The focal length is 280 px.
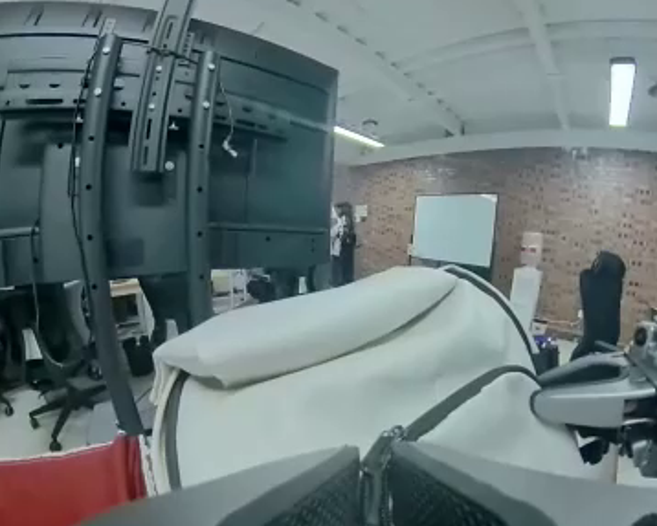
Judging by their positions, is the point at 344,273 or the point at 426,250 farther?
the point at 344,273

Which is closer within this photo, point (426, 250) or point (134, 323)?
point (134, 323)

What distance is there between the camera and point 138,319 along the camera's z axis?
254.1 cm

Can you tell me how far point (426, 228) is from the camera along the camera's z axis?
3.713m

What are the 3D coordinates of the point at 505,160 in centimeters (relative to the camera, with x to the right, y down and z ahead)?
(243.2, -153.8, 336.8)

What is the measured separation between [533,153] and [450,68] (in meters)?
1.664

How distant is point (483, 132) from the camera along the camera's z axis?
363.5 cm

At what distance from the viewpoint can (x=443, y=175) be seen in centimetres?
411.5

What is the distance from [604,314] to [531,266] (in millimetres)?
1895

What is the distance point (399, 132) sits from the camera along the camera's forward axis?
15.104ft

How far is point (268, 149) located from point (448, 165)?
13.202ft

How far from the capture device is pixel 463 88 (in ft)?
9.460

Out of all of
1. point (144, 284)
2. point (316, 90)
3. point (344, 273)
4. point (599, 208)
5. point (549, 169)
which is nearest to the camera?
point (316, 90)

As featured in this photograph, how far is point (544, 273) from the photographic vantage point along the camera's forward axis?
296.4 centimetres

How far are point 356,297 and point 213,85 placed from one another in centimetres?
63.4

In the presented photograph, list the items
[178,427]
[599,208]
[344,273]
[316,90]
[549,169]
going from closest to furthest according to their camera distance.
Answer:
[178,427] → [316,90] → [599,208] → [549,169] → [344,273]

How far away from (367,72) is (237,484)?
3.316 metres

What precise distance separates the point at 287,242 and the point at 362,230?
15.416 feet

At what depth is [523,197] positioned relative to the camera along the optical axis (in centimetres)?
318.4

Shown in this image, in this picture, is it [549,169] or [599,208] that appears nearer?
[599,208]

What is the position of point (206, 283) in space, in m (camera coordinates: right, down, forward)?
(-0.265, 0.039, 0.588)

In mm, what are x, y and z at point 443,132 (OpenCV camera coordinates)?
(1789, -2176, 4118)

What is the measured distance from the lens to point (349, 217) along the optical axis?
4.738 m
